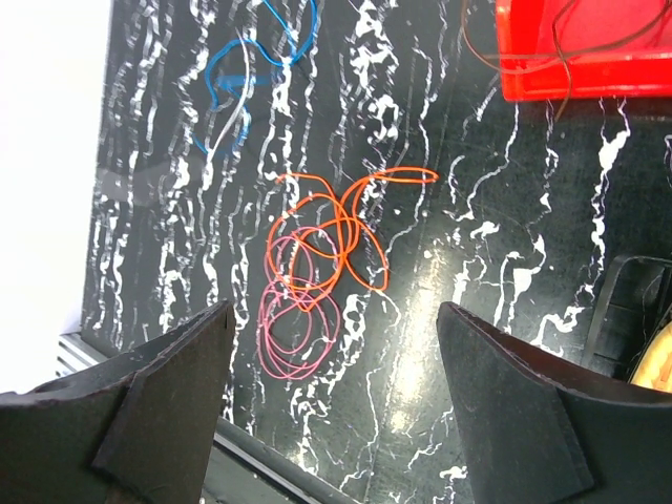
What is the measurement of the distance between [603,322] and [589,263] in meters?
0.04

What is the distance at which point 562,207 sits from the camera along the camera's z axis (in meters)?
0.30

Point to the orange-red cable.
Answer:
(336, 236)

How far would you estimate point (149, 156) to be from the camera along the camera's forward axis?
0.59m

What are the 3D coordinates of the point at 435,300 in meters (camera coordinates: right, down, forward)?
(0.083, 0.039, 0.359)

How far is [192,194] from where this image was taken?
539 mm

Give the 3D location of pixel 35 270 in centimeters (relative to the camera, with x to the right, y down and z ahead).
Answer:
(-52.5, 2.4, 69.9)

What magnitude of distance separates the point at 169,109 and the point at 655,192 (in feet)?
1.83

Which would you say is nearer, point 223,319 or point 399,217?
point 223,319

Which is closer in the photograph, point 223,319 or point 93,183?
point 223,319

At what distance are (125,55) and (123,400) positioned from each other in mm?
710

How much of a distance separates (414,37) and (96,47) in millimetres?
582

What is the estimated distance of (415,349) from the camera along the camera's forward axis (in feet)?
1.21

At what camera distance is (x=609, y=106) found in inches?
11.29

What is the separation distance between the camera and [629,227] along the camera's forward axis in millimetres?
281

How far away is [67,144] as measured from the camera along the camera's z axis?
0.69 meters

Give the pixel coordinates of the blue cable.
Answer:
(258, 47)

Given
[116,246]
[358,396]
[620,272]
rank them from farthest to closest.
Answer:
[116,246] > [358,396] > [620,272]

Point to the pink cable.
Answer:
(299,331)

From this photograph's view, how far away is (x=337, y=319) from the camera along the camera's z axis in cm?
41.5
